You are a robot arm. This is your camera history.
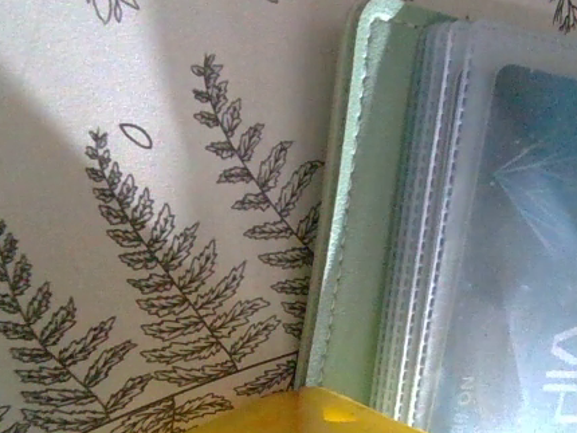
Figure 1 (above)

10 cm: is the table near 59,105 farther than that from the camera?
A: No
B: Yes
A
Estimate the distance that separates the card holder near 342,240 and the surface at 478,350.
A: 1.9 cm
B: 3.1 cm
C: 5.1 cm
B
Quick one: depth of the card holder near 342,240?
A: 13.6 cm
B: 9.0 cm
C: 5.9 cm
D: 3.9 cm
B
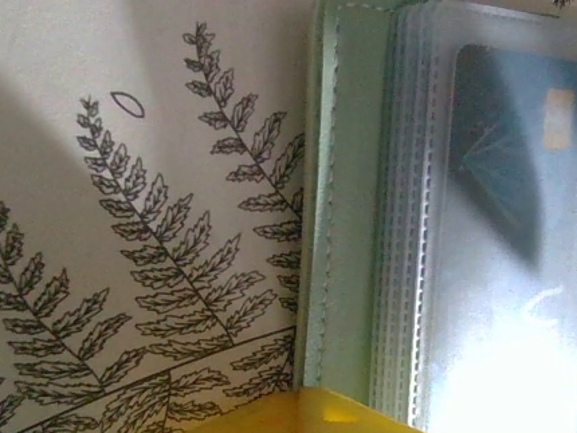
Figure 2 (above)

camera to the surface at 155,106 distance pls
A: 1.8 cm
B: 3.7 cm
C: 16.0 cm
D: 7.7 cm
D
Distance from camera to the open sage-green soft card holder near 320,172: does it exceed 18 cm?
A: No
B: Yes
A
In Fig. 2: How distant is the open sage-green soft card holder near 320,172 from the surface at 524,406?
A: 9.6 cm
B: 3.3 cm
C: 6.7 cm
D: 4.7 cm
C
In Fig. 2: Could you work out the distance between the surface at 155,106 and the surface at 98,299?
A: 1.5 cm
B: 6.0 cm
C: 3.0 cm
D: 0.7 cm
C
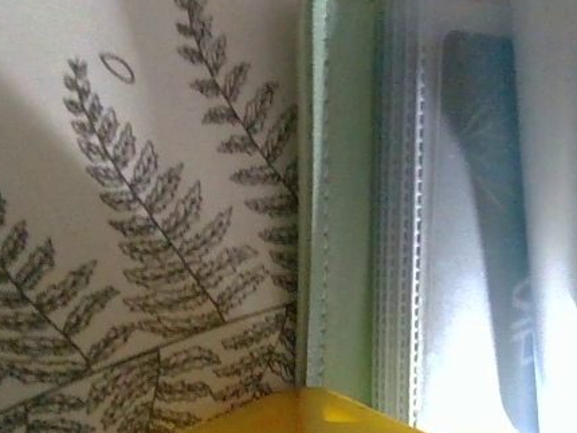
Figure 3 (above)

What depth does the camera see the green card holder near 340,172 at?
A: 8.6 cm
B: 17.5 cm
A
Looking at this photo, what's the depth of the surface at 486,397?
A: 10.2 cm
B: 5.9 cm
A
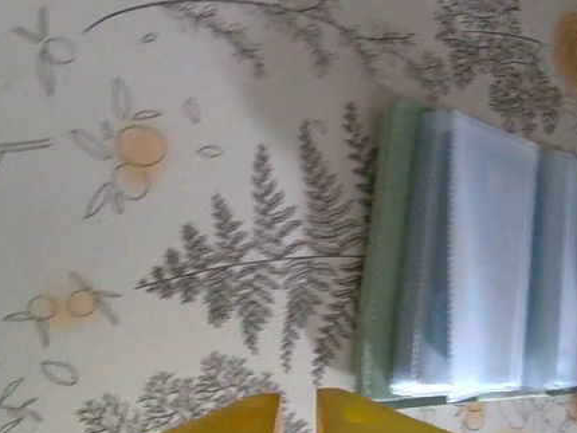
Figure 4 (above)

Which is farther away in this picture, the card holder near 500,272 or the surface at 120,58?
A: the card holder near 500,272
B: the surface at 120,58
A
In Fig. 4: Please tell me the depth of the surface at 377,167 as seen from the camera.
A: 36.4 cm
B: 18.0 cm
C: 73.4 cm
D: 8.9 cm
B
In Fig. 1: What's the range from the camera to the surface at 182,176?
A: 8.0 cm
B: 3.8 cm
A
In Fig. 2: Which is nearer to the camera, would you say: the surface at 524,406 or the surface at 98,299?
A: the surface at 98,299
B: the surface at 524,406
A
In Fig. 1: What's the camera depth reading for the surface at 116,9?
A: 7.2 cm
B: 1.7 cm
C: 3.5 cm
A
